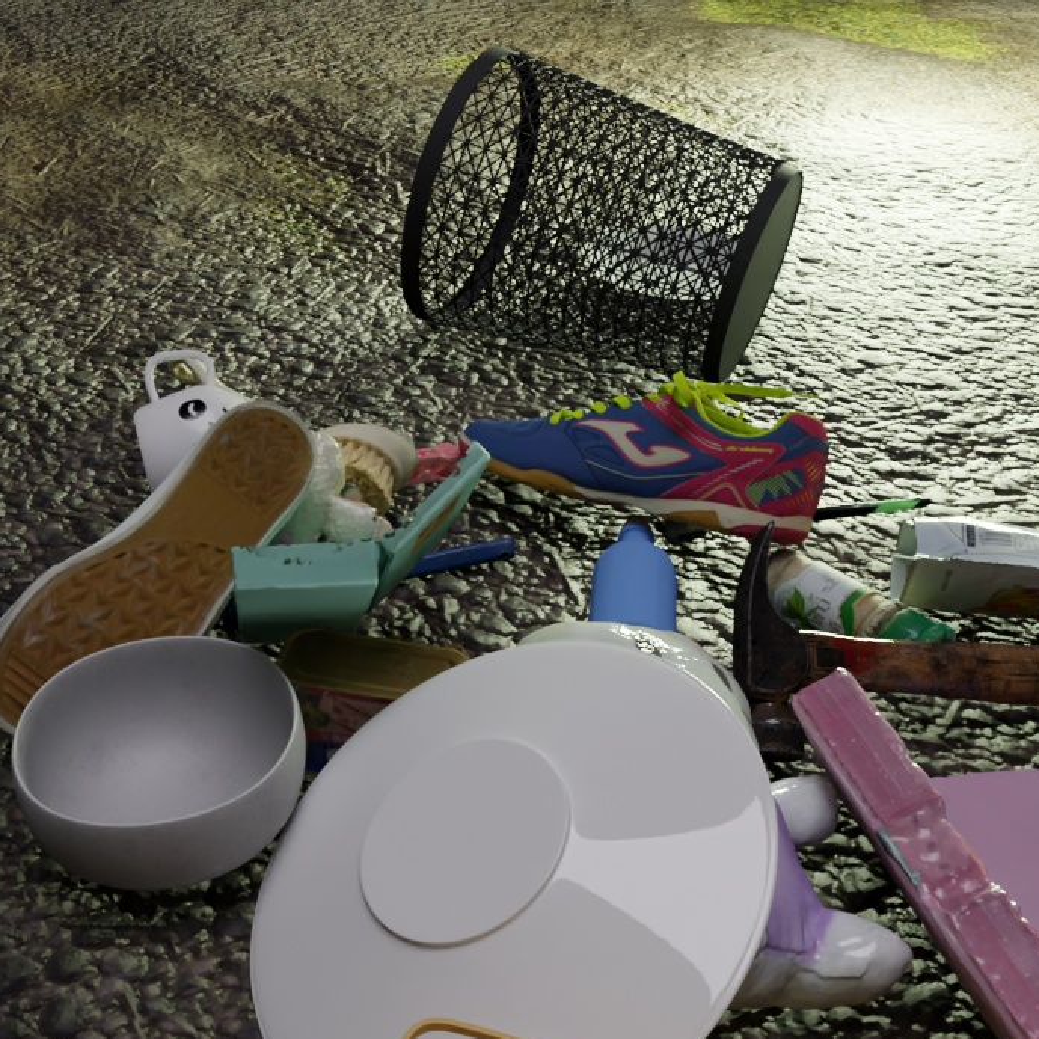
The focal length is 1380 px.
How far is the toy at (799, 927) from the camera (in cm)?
61.2
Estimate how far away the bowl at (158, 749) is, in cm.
63.8
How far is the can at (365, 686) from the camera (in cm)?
68.8
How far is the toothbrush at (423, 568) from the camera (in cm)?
81.7
